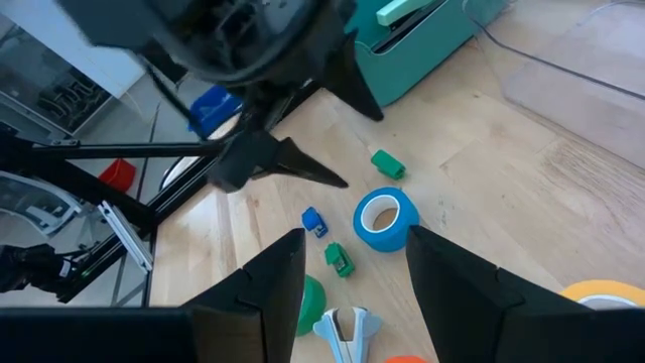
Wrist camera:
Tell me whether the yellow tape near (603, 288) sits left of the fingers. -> No.
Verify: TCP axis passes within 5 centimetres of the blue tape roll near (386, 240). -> No.
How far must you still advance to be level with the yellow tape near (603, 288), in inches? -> Roughly 2.7 inches.
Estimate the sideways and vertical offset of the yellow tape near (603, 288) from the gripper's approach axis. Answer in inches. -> Right by 6.3 inches; down by 2.9 inches.
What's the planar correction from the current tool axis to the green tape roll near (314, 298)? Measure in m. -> Left by 0.021 metres; down by 0.165 metres.
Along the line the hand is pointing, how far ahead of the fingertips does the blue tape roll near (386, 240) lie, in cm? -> Roughly 17.5 centimetres.
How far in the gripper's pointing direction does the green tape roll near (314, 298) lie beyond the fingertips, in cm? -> Roughly 16.7 centimetres.
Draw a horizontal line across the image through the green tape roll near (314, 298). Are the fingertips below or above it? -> Above.
